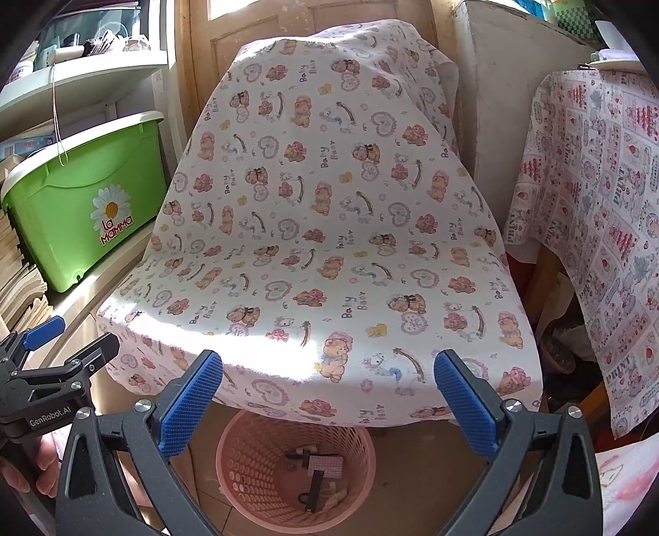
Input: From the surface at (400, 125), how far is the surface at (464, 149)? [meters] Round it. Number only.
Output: 0.27
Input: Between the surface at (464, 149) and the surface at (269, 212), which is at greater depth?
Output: surface at (464, 149)
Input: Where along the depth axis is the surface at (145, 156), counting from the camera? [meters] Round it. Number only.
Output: 0.44
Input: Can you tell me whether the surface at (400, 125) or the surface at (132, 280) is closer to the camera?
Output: surface at (400, 125)
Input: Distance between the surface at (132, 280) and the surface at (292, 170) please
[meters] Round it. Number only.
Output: 0.33
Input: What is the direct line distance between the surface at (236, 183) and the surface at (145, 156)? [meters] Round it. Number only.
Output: 0.33
